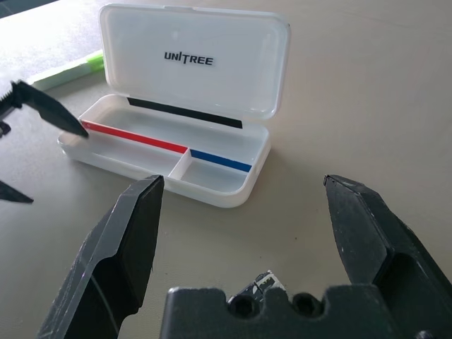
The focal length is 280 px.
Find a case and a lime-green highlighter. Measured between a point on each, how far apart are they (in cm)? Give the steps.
Case: pixel (195, 74), depth ≈ 26.6 cm
Lime-green highlighter: pixel (51, 78), depth ≈ 37.5 cm
Difference in the image plane ≈ 20.9 cm
Depth difference = 37.5 − 26.6 = 10.9 cm
Straight-line distance = √(difference in the image plane² + depth difference²) = √(20.9² + 10.9²) = 23.6 cm
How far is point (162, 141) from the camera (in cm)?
25.8
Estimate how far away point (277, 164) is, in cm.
24.8
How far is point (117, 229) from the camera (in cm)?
8.4
